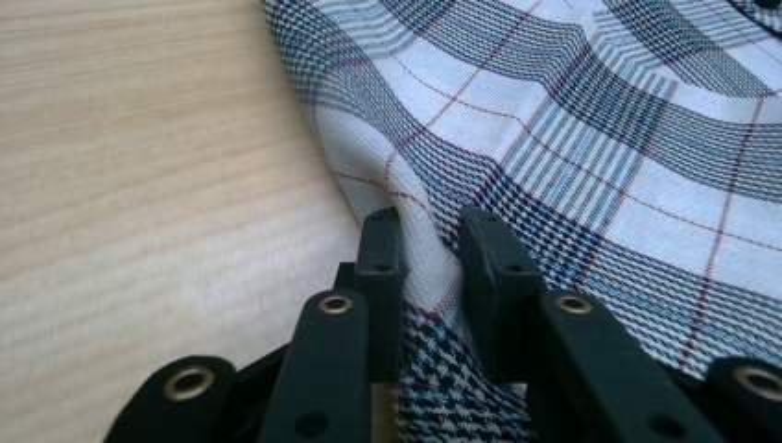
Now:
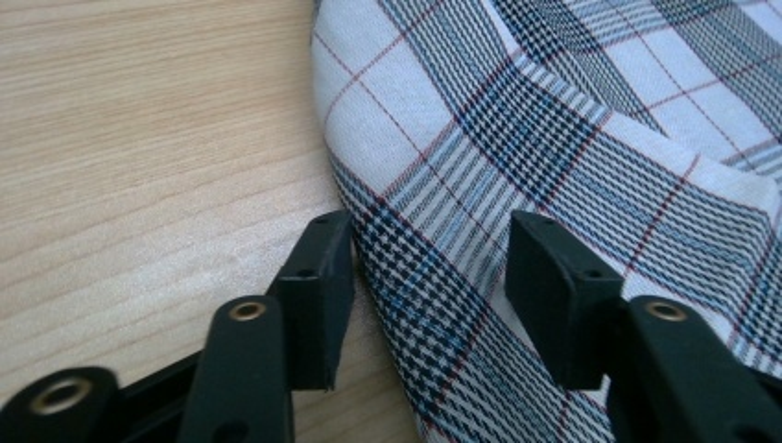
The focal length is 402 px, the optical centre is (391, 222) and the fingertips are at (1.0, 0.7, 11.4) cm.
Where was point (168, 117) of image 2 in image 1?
[138, 113]
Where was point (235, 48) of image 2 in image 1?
[206, 54]
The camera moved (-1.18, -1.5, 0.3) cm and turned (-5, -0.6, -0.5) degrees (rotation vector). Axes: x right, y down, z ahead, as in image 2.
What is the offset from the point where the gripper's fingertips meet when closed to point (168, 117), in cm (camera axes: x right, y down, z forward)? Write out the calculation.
In image 1: (138, 113)
Lens distortion: small
With the camera's turn undone = (138, 113) rotated by (5, 0.6, 0.5) degrees = (138, 73)
Parallax in y = 73 - 117 = -44 px
Pixels from centre = 73 - 222 = -149 px
Depth = (focal length * move down - pixels from centre * move ahead) / parallax = (402 * (-1.5) - (-149) * 0.3) / (-44) = (-603 - (-44.7)) / (-44) = -558.3 / (-44) = 12.7 cm
Right of the camera = (x - centre x) * depth / focal length = (168 - 391) * 12.7 / 402 = -7.0 cm
Down from the camera = (y - centre y) * depth / focal length = (117 - 222) * 12.7 / 402 = -3.3 cm
Offset = (right, down, depth) - fingertips = (-7.0, -3.3, 12.7) - (1.0, 0.7, 11.4) = (-8.0, -4.0, 1.3) cm
Between the fingers? no
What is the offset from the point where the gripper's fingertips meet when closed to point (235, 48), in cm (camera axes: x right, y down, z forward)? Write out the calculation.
In image 1: (206, 54)
Lens distortion: small
With the camera's turn undone = (206, 54) rotated by (5, 0.6, 0.5) degrees = (205, 10)
Parallax in y = 10 - 48 = -38 px
Pixels from centre = 10 - 222 = -212 px
Depth = (focal length * move down - pixels from centre * move ahead) / parallax = (402 * (-1.5) - (-212) * 0.3) / (-38) = (-603 - (-63.6)) / (-38) = -539.4 / (-38) = 14.2 cm
Right of the camera = (x - centre x) * depth / focal length = (235 - 391) * 14.2 / 402 = -5.5 cm
Down from the camera = (y - centre y) * depth / focal length = (48 - 222) * 14.2 / 402 = -6.1 cm
Offset = (right, down, depth) - fingertips = (-5.5, -6.1, 14.2) - (1.0, 0.7, 11.4) = (-6.5, -6.8, 2.8) cm
Between the fingers? no
